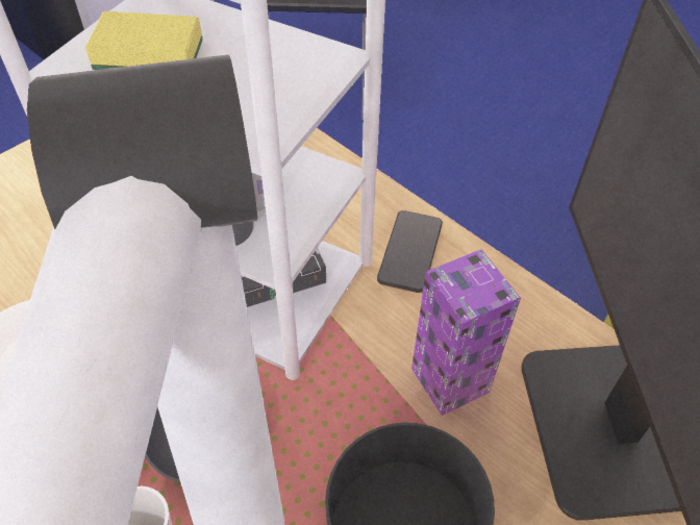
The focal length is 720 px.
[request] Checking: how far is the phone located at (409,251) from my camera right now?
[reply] approx. 103.4 centimeters
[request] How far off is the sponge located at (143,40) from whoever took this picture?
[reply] approx. 71.9 centimeters
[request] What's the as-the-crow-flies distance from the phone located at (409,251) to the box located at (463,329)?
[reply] approx. 31.6 centimeters
